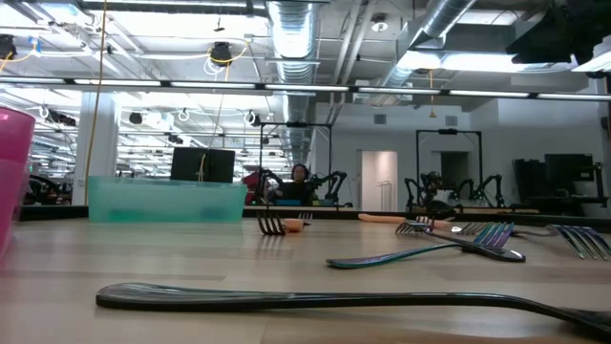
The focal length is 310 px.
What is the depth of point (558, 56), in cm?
48.0
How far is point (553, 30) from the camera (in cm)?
43.2
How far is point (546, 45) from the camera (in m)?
0.44
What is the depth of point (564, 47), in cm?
47.7
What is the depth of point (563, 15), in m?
0.41
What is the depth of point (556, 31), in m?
0.43
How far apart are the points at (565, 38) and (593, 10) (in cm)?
4.8
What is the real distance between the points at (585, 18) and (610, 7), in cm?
7.2
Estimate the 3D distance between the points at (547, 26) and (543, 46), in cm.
2.7
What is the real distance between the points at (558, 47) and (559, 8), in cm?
9.2
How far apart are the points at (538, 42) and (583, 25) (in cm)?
5.9
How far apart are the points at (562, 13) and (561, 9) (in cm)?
0.7
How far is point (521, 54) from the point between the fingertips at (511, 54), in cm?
2.6
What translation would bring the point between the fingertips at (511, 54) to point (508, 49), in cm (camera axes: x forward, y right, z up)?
-2.2, -1.9, 0.0
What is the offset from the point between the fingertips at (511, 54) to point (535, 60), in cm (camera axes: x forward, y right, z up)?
-0.1, 3.8, -0.9
